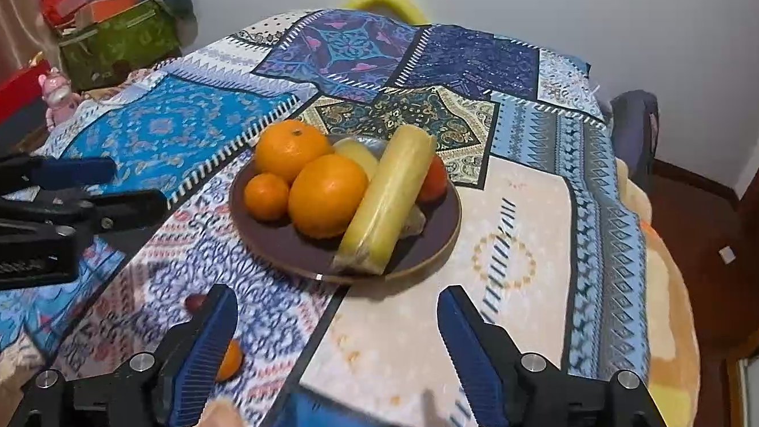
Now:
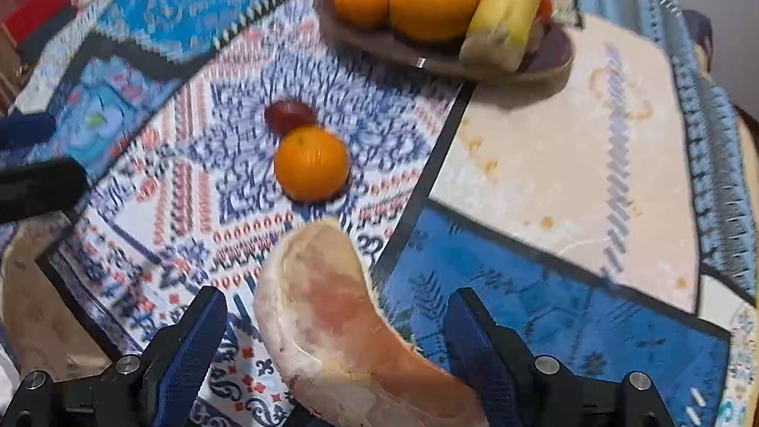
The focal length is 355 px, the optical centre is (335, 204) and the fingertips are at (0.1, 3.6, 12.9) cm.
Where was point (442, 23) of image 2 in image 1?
[326, 228]
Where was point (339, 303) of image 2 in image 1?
out of view
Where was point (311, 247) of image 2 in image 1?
[209, 420]
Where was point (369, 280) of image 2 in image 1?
out of view
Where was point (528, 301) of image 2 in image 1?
out of view
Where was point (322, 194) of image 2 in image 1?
[223, 375]
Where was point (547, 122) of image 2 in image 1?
[415, 309]
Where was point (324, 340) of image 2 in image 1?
out of view
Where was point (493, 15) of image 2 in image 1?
[356, 238]
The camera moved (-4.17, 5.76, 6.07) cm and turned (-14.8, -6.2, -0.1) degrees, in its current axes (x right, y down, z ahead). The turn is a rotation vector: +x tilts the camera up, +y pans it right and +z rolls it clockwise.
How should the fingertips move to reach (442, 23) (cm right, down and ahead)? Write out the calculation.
Same point in image 1: (326, 228)
Lens distortion: too large to triangulate
Estimated depth ≈ 17.9 cm
Right of the camera ≈ 6.2 cm
Down from the camera ≈ -10.5 cm
Offset = (right, down, depth) - fingertips = (6.2, -10.5, 17.9) - (0.1, 3.6, 12.9) = (6.1, -14.1, 5.0) cm
Would closing now pinch that exact spot? no
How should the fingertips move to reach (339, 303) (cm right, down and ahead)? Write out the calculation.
Same point in image 1: out of view, so can't triangulate
Estimated depth ≈ 12.3 cm
Right of the camera = (x - centre x) * depth / focal length = (339 - 335) * 12.3 / 355 = 0.1 cm
Down from the camera = (y - centre y) * depth / focal length = (303 - 204) * 12.3 / 355 = 3.4 cm
Offset = (right, down, depth) - fingertips = (0.1, 3.4, 12.3) - (0.1, 3.6, 12.9) = (0.0, -0.2, -0.6) cm
Would closing now pinch that exact spot? yes
